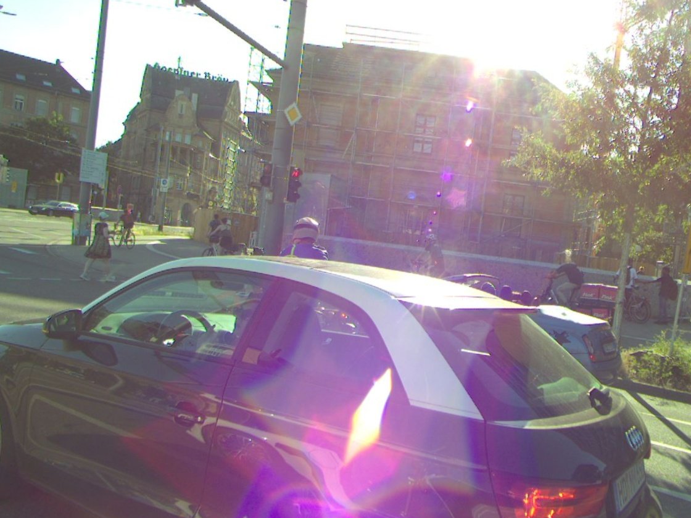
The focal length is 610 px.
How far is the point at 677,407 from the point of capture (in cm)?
785

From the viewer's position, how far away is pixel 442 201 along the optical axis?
3753cm

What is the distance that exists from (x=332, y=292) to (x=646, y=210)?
7965 millimetres

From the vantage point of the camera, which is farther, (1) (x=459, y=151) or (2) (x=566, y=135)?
(1) (x=459, y=151)

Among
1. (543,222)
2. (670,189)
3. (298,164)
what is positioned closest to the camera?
(670,189)

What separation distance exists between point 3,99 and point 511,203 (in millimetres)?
73385

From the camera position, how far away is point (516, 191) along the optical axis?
3763 cm

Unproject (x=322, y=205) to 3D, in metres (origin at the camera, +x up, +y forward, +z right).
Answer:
(2.53, 30.08, -1.00)

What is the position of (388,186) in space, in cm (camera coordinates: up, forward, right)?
(437, 3803, 277)

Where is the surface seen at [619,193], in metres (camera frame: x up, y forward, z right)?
(0.98, 9.00, 4.24)

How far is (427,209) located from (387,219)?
7.57 metres

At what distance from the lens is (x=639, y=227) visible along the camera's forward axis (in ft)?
34.8

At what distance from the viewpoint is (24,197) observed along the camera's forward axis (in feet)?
233

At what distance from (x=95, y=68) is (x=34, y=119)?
202 ft

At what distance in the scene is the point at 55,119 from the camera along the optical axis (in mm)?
80563

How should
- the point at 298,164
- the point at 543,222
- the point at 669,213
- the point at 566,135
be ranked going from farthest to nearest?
the point at 543,222
the point at 298,164
the point at 566,135
the point at 669,213

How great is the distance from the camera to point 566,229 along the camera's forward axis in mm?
37156

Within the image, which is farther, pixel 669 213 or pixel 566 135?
pixel 566 135

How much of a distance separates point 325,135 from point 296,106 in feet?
82.7

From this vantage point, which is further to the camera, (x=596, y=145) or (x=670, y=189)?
(x=596, y=145)

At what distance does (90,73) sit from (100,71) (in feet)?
1.39

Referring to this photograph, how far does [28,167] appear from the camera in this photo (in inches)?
3115

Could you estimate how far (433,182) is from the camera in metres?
37.5
